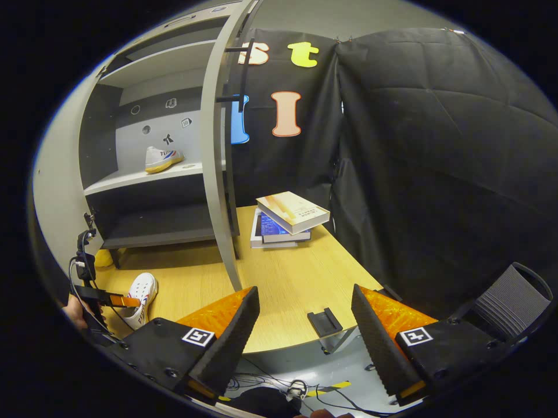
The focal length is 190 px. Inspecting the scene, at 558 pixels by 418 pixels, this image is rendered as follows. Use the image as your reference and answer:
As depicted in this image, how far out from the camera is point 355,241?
100.2 cm

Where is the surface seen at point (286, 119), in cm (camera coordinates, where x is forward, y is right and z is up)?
(88.7, 2.3, 54.7)

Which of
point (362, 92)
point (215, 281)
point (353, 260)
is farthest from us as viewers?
point (362, 92)

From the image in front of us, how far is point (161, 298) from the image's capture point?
36.3 cm

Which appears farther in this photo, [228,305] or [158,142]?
[158,142]

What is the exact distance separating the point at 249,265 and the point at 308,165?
76.4cm

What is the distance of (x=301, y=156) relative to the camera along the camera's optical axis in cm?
104.7

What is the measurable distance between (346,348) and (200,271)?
0.975 m

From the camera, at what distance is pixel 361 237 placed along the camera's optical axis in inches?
37.78

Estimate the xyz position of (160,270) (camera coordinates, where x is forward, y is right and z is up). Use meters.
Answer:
(0.460, -0.379, -0.208)

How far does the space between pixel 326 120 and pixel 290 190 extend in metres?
0.535

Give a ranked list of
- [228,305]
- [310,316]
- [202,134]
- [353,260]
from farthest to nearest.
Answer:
[353,260] > [310,316] > [202,134] > [228,305]

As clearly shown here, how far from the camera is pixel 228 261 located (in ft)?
0.843

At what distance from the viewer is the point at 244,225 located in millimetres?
771

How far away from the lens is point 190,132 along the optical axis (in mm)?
590

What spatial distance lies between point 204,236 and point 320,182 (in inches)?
32.55

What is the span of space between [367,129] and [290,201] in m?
0.577

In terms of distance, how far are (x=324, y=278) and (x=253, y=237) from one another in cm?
28.8

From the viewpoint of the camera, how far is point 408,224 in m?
0.662

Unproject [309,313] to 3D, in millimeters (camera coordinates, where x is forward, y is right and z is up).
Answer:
(361, 62, -274)

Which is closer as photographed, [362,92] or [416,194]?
[416,194]

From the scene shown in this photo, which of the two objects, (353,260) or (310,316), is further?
(353,260)

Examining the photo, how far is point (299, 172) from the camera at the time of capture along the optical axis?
1.082m
